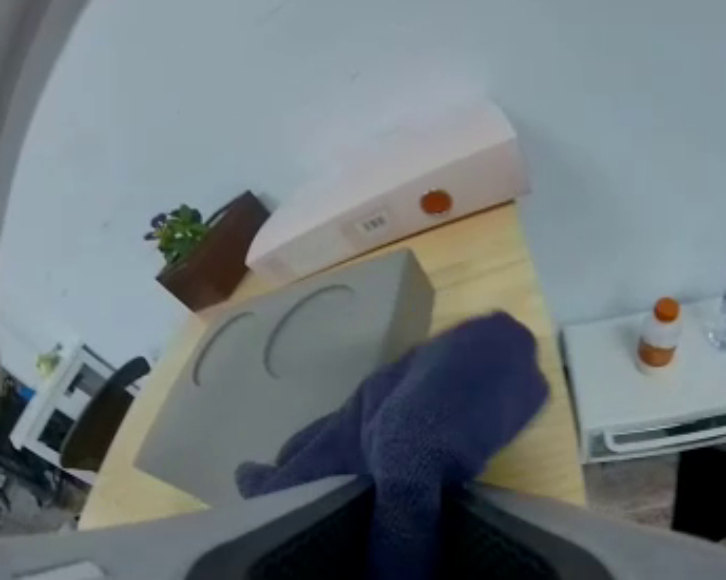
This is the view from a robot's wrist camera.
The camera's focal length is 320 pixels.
> How far from the camera would you say the grey box at (277, 372) is?
a. 0.061 m
b. 0.112 m
c. 0.203 m
c
> How far from the camera would you say the blue cloth at (427, 403) is?
a. 0.135 m
b. 0.196 m
c. 0.092 m
c
> How far from the camera would you say point (414, 513) is?
a. 0.081 m
b. 0.163 m
a
> How far from the camera would you say point (203, 58) is?
a. 0.442 m
b. 0.203 m
a
> How far from the camera would you say point (583, 241) is?
a. 0.503 m
b. 0.277 m
c. 0.152 m
a
> How far from the camera would you say point (475, 490) is?
a. 0.081 m
b. 0.153 m
a
> Who is nearer to the camera, point (195, 435) or point (391, 429)?
a. point (195, 435)
b. point (391, 429)
b
